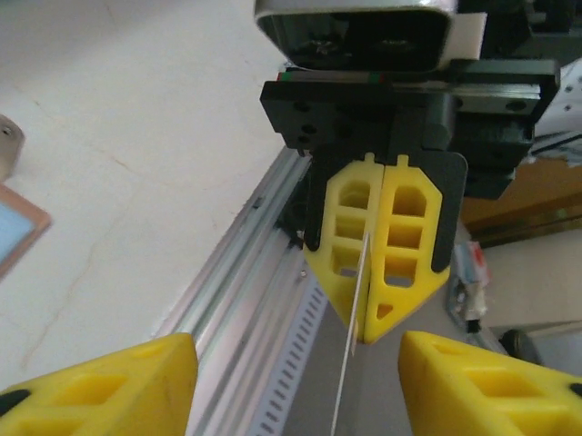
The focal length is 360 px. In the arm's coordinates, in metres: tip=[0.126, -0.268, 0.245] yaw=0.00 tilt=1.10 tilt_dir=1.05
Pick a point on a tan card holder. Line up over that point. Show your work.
Tan card holder: pixel (14, 228)
Going straight down, the gripper lands at: (64, 373)
Offset right in the picture ~ -0.055 m
Offset up in the picture ~ 0.090 m
Picture right, in the arm's axes = (cos(yaw), sin(yaw)) = (cos(0.00), sin(0.00)) = (1.000, 0.000)
Picture up, in the arm's axes = (-sin(yaw), cos(yaw)) = (0.000, 1.000)
Move = offset right * picture right + offset up * picture up = -0.055 * (1.000, 0.000) + 0.090 * (0.000, 1.000) = (-0.055, 0.090) m
New position = tip + move = (0.126, -0.268) + (-0.055, 0.090) = (0.071, -0.178) m
Distance to move = sqrt((-0.055)**2 + 0.090**2) = 0.105 m
Lined up before the move (within 0.02 m)? 0.105 >= 0.02, so no
